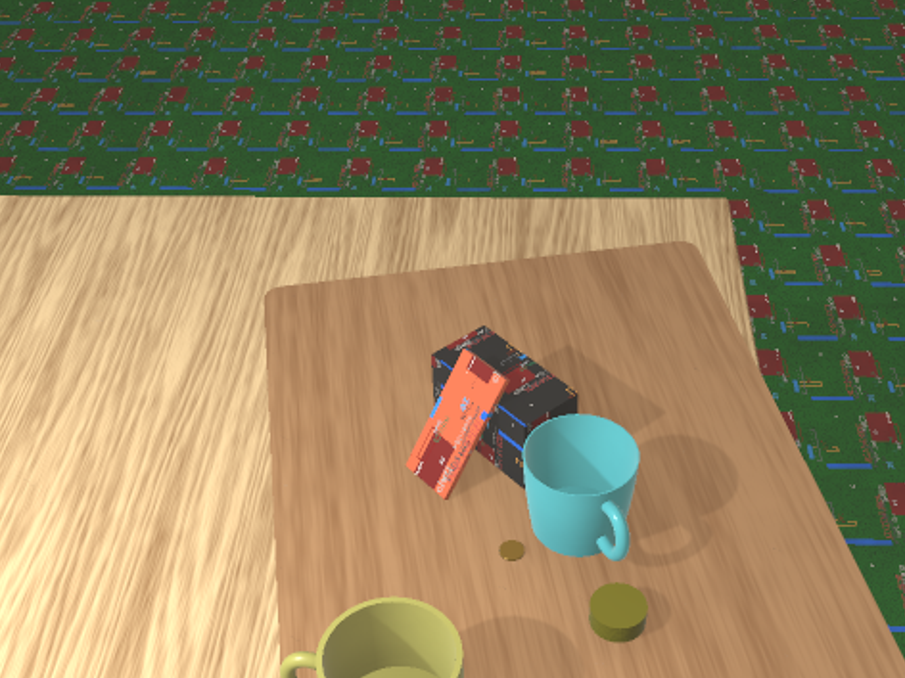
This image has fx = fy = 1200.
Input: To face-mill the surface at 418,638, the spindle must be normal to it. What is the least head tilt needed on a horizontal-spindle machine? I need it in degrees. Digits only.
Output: 0
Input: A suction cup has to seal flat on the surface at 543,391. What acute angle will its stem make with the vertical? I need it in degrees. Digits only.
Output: 0
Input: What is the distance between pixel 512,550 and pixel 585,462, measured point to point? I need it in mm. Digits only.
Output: 90
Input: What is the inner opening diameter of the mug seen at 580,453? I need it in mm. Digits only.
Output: 80
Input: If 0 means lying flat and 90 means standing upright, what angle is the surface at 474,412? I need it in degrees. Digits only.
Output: 54
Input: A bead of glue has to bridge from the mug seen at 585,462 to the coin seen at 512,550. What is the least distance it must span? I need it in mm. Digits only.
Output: 13
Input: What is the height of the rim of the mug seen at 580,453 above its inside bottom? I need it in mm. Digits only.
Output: 69
